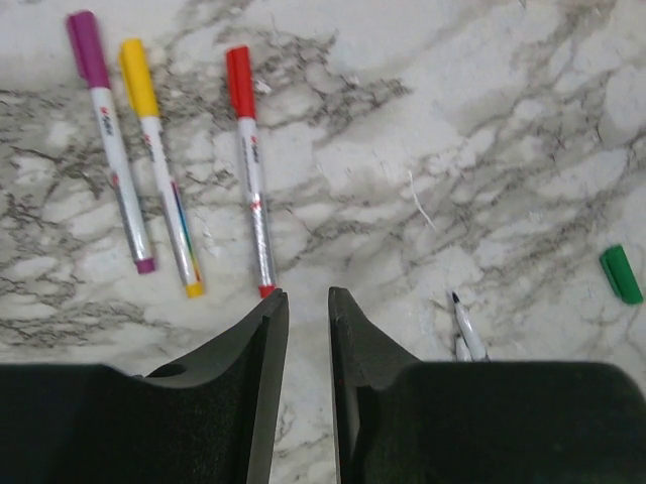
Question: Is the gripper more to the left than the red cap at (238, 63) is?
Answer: no

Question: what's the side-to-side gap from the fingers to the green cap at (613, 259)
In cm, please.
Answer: right by 20.0 cm

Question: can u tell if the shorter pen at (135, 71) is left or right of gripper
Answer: left

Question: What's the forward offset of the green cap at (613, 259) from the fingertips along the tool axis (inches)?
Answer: approximately 3.1 in

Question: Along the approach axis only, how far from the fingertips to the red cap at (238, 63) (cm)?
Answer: approximately 13.5 cm

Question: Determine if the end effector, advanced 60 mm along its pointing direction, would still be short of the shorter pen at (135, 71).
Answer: yes

